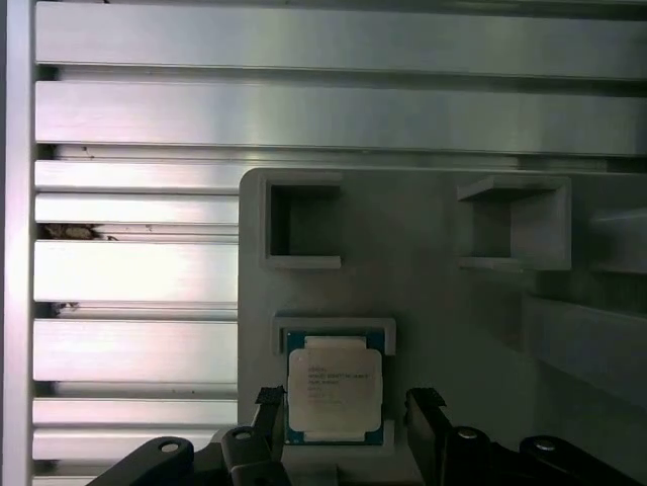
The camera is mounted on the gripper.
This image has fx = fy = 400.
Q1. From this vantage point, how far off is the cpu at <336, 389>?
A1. 18.1 cm.

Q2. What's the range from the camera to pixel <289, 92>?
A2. 20.1 cm.

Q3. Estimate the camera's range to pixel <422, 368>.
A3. 19.8 cm.

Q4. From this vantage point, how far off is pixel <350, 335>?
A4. 18.5 cm.

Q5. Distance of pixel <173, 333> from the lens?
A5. 20.1 cm.

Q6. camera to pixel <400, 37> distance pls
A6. 20.3 cm.

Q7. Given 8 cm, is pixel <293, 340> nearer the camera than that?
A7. Nope.

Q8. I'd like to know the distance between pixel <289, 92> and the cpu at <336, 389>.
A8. 14.6 cm.

